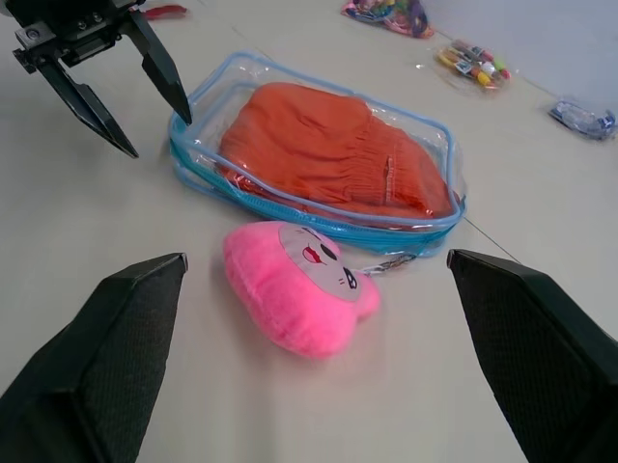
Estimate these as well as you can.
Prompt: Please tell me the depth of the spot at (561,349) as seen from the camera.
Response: 6.1 cm

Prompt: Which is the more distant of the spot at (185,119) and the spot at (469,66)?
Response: the spot at (469,66)

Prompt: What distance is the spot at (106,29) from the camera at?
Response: 23.2 cm

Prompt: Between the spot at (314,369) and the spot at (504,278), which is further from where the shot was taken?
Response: the spot at (314,369)

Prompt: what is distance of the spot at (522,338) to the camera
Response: 7.0 cm

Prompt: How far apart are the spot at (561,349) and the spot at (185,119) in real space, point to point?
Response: 27.3 cm

